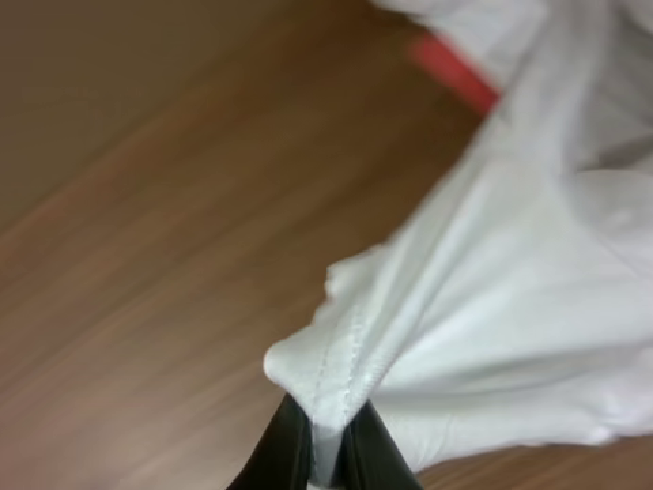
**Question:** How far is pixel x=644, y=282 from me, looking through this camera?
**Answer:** Depth: 0.321 m.

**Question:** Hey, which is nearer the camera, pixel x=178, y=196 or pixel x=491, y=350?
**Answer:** The nearer one is pixel x=491, y=350.

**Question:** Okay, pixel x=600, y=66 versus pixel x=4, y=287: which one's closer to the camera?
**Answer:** pixel x=600, y=66

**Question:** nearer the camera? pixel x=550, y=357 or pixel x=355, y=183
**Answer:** Pixel x=550, y=357 is nearer.

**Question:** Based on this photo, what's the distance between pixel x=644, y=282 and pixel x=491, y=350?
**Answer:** It's about 0.122 m.

